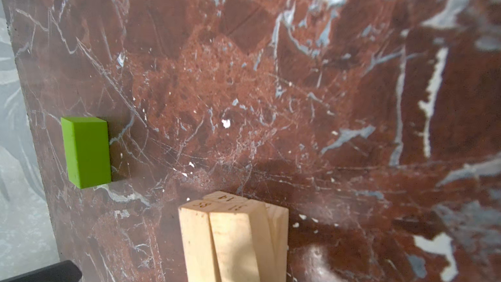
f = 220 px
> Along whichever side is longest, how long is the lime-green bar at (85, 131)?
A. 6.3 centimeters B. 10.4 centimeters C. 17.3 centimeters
A.
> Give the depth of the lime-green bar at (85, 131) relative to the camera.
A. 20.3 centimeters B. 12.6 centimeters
A.
